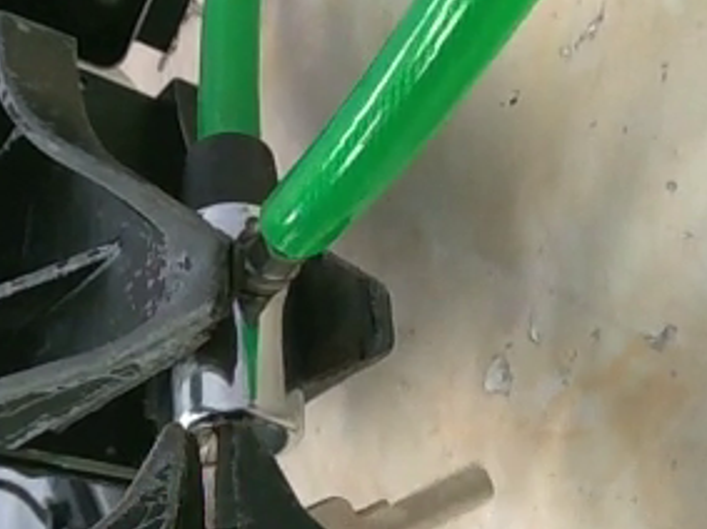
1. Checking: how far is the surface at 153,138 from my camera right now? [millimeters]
246 millimeters
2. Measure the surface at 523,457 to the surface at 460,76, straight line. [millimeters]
95 millimeters
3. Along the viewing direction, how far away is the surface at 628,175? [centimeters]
16.2 centimeters
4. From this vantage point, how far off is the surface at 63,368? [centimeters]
16.3 centimeters
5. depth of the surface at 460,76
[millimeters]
111 millimeters
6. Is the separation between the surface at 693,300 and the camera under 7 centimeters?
no
